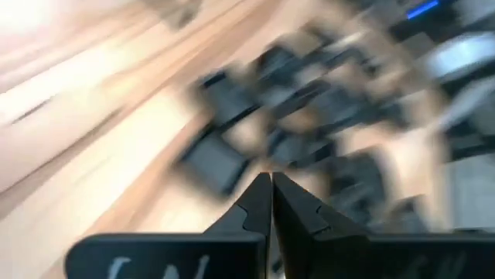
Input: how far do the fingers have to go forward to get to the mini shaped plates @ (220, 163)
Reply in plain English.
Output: The remaining forward travel before the fingers are even with the mini shaped plates @ (220, 163) is 13 cm.
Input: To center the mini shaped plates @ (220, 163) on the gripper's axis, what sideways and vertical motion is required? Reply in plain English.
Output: In the end effector's frame, pointing the fingers straight at the mini shaped plates @ (220, 163) calls for a shift of 4 cm left and 5 cm down.
